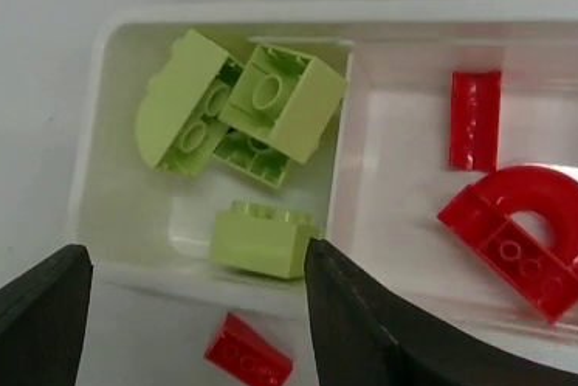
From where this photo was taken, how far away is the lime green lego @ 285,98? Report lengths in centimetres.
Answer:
20.8
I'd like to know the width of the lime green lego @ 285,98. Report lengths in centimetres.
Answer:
3.5
